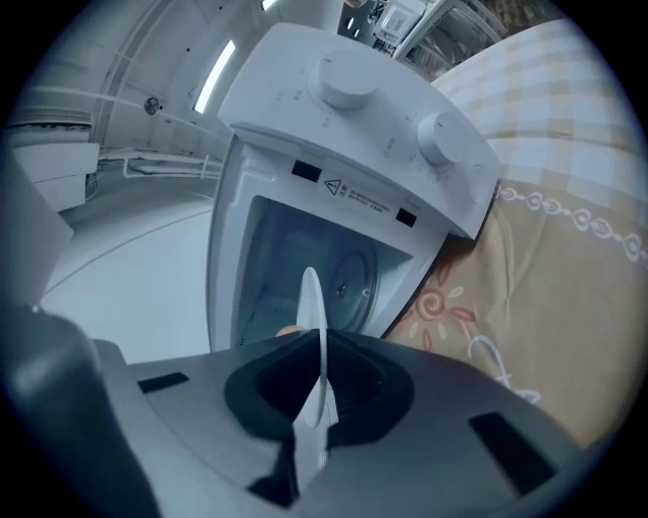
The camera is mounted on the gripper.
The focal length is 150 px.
Question: From the camera, how far is pixel (450, 353), in mm? Just the number.
Answer: 115

Question: Length of the straight line joining pixel (404, 170) and pixel (228, 236), in mm? Just the number.
Answer: 148

Question: I want to know how far pixel (205, 198) is from the camera. Answer in mm. Just the number.
Answer: 2028

Question: is pixel (404, 170) nearer to camera compared to pixel (389, 323)
(Y/N)
Answer: Y

Question: From the camera's point of view, how much farther is pixel (240, 222) than pixel (263, 144), in mm? Just the number.
Answer: 24

Question: Estimate depth: pixel (228, 236). Answer in mm. Just the number.
Answer: 121

